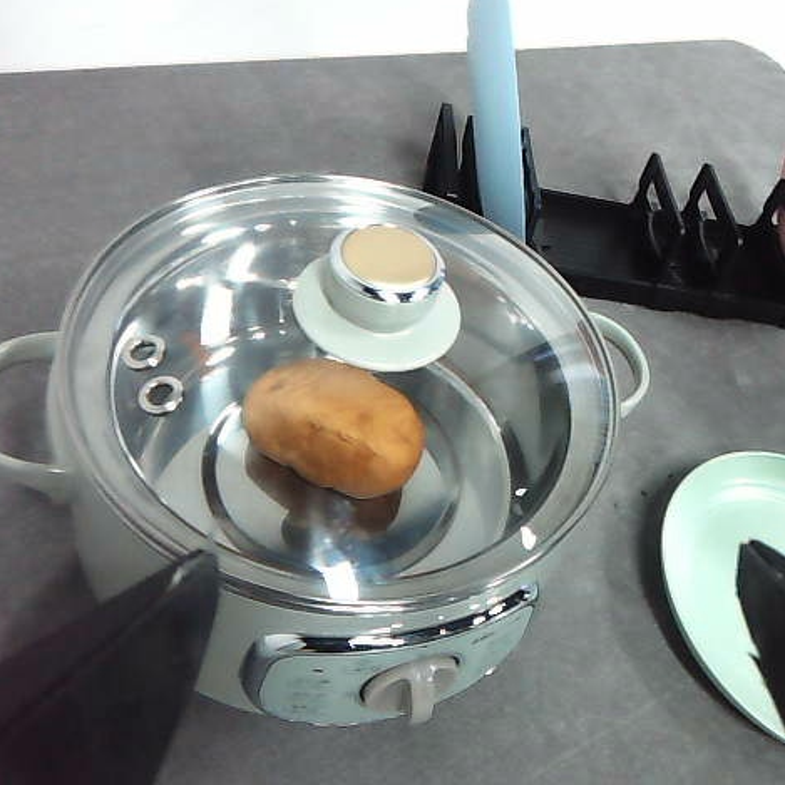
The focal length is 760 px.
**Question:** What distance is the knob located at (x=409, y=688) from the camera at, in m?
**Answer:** Around 0.298 m.

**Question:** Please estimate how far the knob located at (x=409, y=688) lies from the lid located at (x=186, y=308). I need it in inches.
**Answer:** Around 8.0 in.

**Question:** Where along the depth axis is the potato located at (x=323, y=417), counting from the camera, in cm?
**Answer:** Around 36.4 cm.

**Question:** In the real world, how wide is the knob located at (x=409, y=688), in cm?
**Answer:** Around 3.6 cm.

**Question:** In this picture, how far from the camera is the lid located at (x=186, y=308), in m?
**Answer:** Around 0.365 m.

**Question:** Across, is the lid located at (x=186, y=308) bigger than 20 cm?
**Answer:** Yes.

